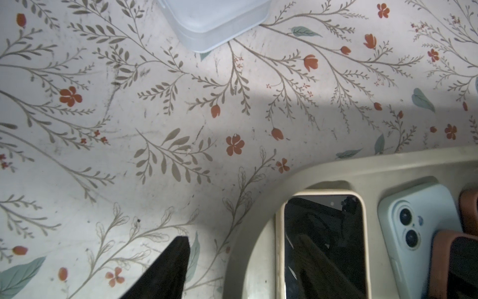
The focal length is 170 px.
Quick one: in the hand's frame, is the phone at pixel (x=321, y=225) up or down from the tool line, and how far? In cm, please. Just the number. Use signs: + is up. -2.1
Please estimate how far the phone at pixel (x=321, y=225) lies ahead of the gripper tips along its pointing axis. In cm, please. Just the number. 3.0
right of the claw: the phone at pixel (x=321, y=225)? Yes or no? Yes
